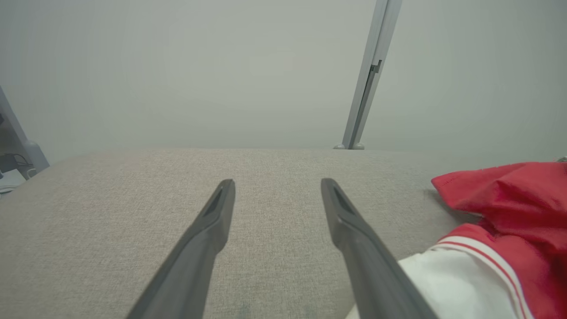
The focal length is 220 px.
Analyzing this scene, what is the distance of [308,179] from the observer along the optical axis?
1.021 ft

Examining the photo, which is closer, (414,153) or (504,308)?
(504,308)

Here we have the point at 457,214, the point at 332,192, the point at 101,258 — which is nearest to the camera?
the point at 332,192

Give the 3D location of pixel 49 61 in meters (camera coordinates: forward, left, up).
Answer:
(0.517, 0.594, 0.275)

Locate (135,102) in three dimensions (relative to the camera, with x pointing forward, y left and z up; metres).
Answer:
(0.598, 0.413, 0.187)

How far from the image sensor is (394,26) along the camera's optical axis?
565mm

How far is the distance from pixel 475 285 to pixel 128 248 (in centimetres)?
28.0

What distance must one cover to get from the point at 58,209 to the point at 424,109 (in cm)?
88.7

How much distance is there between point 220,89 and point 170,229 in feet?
1.58

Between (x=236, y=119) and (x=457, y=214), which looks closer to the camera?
(x=457, y=214)

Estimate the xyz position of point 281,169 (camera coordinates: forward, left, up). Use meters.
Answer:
(0.338, 0.002, 0.000)

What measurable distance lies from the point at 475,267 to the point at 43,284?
331mm

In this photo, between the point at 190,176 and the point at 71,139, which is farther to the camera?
the point at 71,139

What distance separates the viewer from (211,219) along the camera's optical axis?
0.258 ft

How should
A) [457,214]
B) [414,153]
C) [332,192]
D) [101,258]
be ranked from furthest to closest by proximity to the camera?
[414,153] → [457,214] → [101,258] → [332,192]

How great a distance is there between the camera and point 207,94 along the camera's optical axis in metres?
0.61

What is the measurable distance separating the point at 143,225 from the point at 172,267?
0.20m

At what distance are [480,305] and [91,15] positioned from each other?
31.78 inches

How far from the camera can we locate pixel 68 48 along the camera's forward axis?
508 millimetres

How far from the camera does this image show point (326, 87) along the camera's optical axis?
630 mm

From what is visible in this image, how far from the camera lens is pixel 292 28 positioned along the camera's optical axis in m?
0.54

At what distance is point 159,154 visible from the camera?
1.192 ft

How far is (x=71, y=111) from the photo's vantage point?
591 mm
